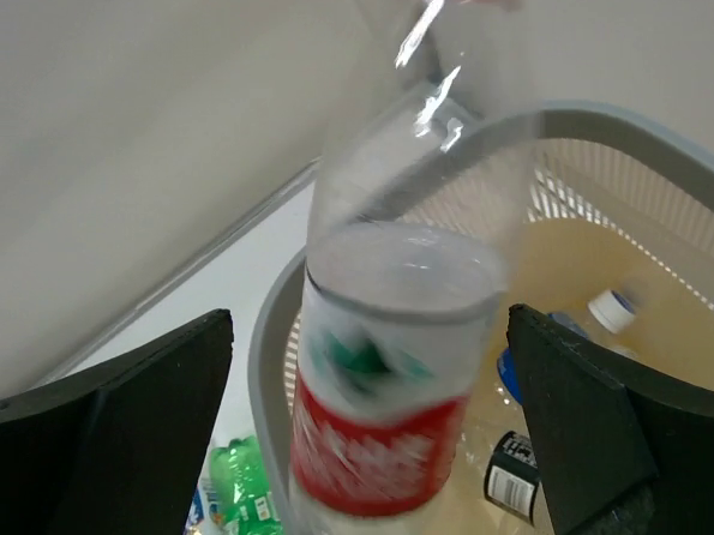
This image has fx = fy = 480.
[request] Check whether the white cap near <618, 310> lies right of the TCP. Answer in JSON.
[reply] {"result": true}
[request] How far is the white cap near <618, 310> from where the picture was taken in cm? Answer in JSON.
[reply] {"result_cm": 35.7}
